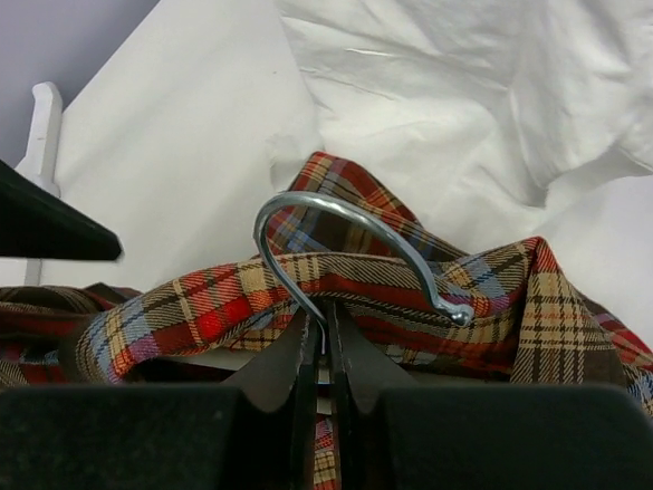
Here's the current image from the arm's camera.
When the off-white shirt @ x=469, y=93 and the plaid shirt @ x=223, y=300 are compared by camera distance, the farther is the off-white shirt.
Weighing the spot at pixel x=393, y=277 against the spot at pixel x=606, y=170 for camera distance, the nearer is the spot at pixel x=393, y=277.
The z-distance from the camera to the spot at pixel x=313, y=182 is 44.2 cm.
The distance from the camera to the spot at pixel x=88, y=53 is 66.9 cm.
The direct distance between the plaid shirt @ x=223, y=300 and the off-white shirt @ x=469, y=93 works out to 31.7 cm.
